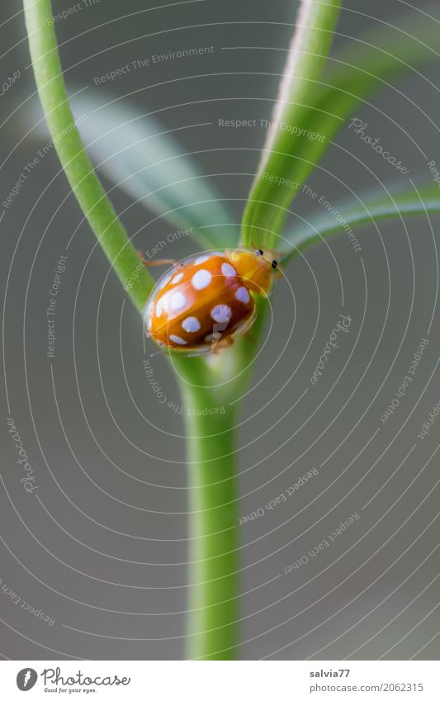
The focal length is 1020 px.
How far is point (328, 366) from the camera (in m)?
0.048
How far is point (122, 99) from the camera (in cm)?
4.8
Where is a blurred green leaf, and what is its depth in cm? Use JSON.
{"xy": [151, 165], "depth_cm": 4.4}
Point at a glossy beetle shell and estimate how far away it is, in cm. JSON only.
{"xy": [200, 305], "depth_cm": 4.3}
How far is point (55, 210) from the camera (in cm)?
4.7
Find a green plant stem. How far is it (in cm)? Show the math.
Position in the image: (213, 529)
Edges: (208, 393), (215, 658)
Apparent size = √((215 - 208)² + (658 - 393)²) = 265 px
Physical size ≈ 1.1 cm
Distance = focal length · physical size / apparent size = 1020 · 1.1 / 265 = 4.2 cm
